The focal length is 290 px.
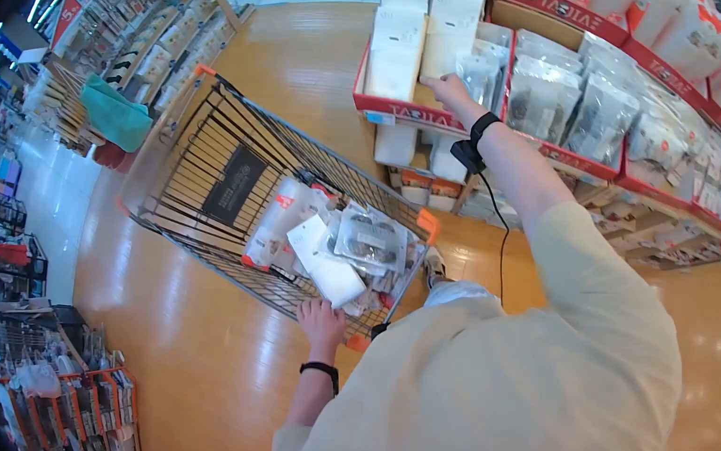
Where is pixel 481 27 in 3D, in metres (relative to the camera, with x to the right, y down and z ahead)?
(0.331, -0.575, 0.636)

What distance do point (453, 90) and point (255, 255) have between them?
2.626ft

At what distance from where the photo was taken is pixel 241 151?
3.015 feet

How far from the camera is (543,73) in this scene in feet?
1.797

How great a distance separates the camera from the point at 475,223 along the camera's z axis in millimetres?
1462

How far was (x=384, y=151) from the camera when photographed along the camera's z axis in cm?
103.5

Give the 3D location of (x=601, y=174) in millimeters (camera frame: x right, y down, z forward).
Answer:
(689, -149, 611)

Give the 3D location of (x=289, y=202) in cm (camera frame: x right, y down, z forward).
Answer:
(-25.1, -8.0, 99.2)

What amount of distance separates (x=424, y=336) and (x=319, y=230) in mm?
650

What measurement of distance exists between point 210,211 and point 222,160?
0.180 metres

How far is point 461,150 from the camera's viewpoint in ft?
1.588

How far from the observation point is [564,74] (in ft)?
1.760

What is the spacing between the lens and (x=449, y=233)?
1477mm

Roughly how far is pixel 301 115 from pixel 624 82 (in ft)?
4.823

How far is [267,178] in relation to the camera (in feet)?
3.547

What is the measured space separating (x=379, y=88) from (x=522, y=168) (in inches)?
20.75

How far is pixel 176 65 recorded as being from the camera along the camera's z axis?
1.797 meters
